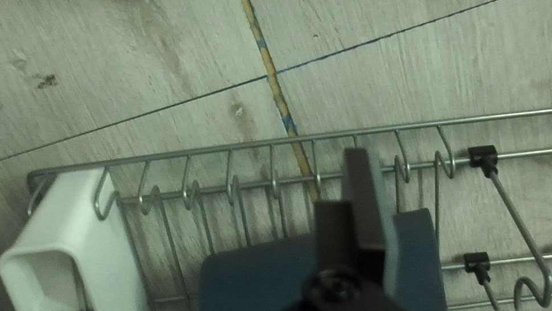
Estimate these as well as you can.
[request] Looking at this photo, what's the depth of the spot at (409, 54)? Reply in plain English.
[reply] The spot at (409, 54) is at a depth of 15.1 in.
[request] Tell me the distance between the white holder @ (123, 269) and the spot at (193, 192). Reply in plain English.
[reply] The spot at (193, 192) lies at a distance from the white holder @ (123, 269) of about 2.9 in.
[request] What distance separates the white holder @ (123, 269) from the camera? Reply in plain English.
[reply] The scene depth at the white holder @ (123, 269) is 16.9 in.
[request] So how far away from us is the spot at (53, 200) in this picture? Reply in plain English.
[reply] The depth of the spot at (53, 200) is 15.5 in.
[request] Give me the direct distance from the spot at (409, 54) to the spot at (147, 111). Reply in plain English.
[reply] The spot at (147, 111) lies at a distance from the spot at (409, 54) of about 6.7 in.
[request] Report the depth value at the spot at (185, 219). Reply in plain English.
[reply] The distance from the camera to the spot at (185, 219) is 17.3 in.
